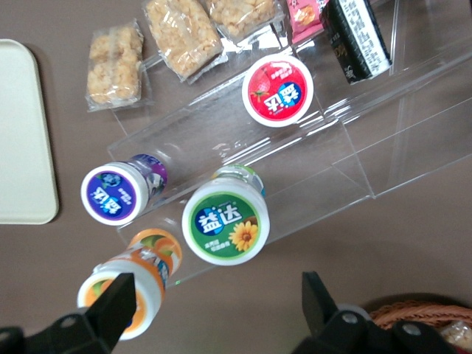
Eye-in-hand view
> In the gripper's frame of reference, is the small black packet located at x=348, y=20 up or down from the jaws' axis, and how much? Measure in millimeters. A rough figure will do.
Up by 169 mm.
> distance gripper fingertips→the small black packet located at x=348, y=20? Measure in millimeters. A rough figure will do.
Approx. 217 mm.
